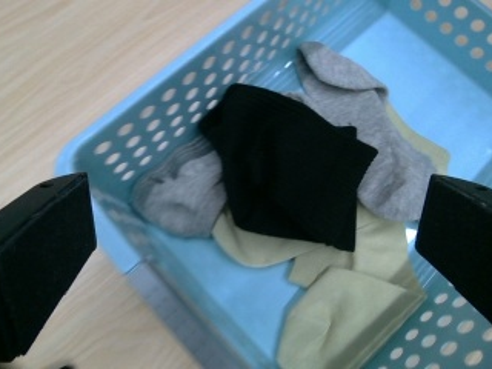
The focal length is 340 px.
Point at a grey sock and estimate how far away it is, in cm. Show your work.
Position in the image: (179, 192)
Edge pixels: (163, 164), (213, 227)
Size in the image = √((213 - 163)² + (227 - 164)²) = 80 px
Real size ≈ 5.5 cm
Distance from the camera = focal length · real size / size in the image = 340 · 5.5 / 80 = 23.4 cm
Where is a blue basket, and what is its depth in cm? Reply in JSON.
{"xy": [468, 77], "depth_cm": 26.9}
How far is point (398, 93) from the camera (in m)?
0.266
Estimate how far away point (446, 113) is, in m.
0.263
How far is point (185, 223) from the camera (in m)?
0.219
